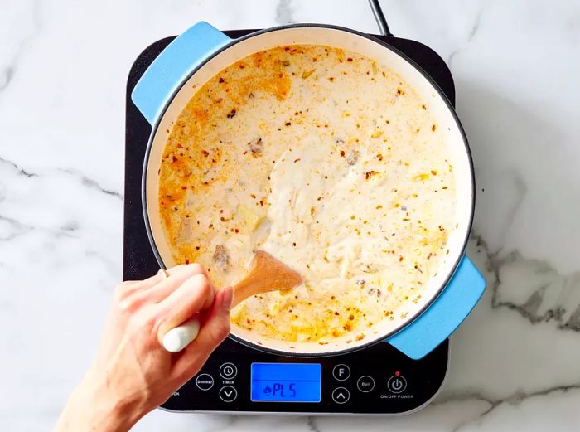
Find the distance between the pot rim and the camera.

78.9 cm

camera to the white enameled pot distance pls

83.3 cm

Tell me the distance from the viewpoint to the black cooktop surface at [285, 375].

86.5 cm

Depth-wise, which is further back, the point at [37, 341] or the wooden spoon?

the point at [37, 341]

